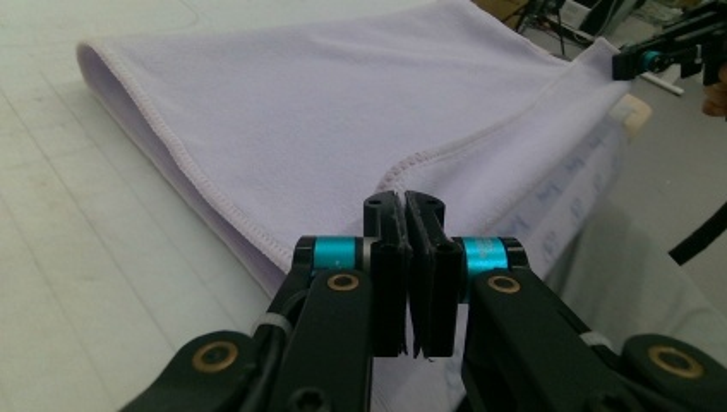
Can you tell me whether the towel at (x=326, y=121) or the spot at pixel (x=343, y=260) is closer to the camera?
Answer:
The spot at pixel (x=343, y=260).
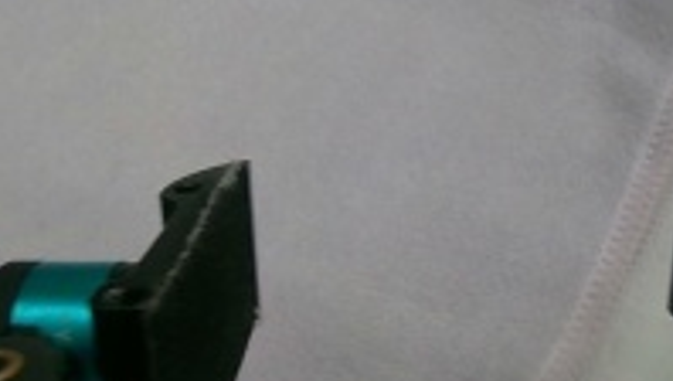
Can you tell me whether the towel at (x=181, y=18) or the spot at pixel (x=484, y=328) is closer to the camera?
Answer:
The spot at pixel (x=484, y=328).
